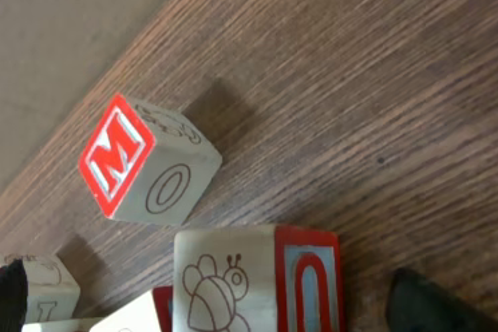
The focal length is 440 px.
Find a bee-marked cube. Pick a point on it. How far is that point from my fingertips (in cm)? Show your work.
Where the fingertips would meet: at (206, 288), depth: about 9.5 cm
Bee-marked cube: at (257, 279), depth: about 9.2 cm
Forward = object depth - fingertip depth = 9.2 - 9.5 = -0.3 cm
Right of the fingertips: about 1.1 cm
Down from the fingertips: about -0.3 cm
Total distance = sqrt(forward^2 + right^2 + down^2) = sqrt((-0.3)^2 + 1.1^2 + (-0.3)^2) = 1.2 cm
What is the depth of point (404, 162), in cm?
10.7
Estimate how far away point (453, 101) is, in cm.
10.2
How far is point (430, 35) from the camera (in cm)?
11.0
